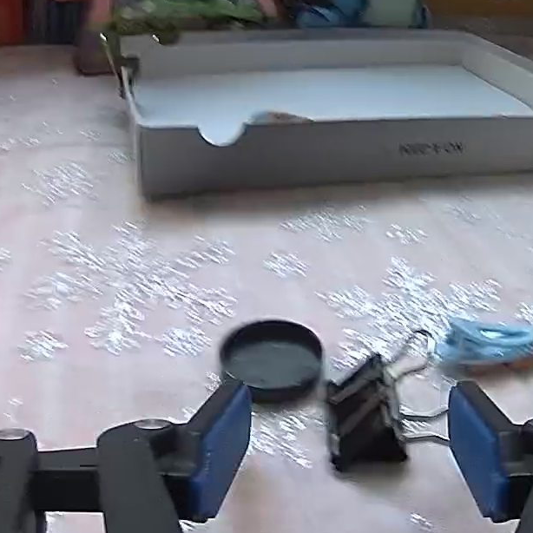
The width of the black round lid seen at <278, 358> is 32mm.
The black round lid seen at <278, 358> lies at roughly 204mm from the camera.
